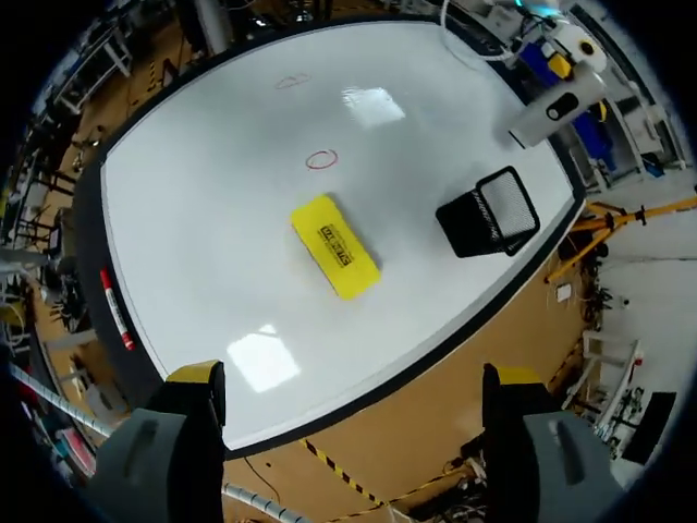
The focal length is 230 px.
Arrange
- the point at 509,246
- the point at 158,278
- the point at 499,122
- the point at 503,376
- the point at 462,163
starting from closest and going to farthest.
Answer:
the point at 503,376 < the point at 509,246 < the point at 158,278 < the point at 462,163 < the point at 499,122

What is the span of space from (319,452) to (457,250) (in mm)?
1344

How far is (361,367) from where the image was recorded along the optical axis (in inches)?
10.16

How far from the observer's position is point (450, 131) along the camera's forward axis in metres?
0.292

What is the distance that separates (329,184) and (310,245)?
8.4cm

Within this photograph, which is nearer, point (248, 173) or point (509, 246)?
point (509, 246)

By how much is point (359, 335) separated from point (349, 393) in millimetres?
80

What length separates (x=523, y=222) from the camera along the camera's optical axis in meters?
0.206

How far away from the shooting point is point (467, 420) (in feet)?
3.658

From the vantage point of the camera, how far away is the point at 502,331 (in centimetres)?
116.0

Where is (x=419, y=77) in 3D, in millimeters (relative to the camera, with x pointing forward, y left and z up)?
(292, -117, 335)

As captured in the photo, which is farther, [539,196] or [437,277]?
[539,196]

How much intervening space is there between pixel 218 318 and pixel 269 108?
29.3 cm

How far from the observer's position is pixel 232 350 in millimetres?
238

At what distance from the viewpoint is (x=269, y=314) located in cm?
24.6

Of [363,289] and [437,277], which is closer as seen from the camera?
[363,289]

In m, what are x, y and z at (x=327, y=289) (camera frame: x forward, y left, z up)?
(0.257, 0.030, -0.025)

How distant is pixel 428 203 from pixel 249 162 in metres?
0.236

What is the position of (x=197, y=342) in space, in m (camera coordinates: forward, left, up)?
(0.231, 0.198, -0.096)

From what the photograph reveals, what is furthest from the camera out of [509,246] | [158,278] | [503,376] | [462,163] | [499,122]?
[499,122]

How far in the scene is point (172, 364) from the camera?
8.75 inches

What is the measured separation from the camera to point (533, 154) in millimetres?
322

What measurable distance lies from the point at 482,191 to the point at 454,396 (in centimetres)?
132.5
